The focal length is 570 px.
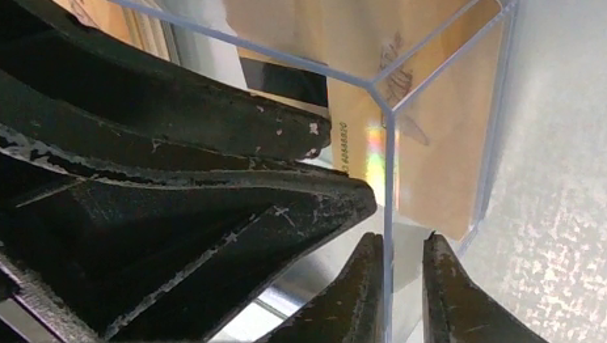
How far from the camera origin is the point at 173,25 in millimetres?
228

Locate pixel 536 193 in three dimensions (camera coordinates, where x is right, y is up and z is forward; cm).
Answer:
(7.1, -0.7, 16.2)

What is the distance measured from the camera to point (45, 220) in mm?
128

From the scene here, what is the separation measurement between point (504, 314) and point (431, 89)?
0.269 feet

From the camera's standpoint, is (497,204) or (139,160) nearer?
(139,160)

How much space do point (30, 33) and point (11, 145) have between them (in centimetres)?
5.4

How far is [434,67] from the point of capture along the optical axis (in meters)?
0.15

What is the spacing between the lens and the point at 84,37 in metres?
0.15

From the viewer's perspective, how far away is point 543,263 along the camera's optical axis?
176 millimetres

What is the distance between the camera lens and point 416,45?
148 millimetres

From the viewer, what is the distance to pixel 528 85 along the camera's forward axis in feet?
0.47

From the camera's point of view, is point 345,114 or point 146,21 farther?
point 146,21

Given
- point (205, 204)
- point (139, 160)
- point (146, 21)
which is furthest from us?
point (146, 21)

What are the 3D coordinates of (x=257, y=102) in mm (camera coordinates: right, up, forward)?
(-13, 21, 176)

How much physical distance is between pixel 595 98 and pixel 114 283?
0.414ft

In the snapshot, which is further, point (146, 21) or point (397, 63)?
point (146, 21)

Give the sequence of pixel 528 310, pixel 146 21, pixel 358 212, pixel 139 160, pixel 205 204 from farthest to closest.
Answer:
1. pixel 146 21
2. pixel 528 310
3. pixel 358 212
4. pixel 205 204
5. pixel 139 160

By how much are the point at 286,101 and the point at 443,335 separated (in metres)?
0.13

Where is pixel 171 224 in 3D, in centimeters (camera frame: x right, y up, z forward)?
(-3.1, -1.3, 14.2)

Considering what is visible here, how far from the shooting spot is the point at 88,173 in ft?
0.37

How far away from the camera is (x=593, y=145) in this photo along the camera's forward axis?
0.14 meters

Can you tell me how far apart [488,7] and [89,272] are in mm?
114

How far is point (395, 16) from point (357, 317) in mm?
93
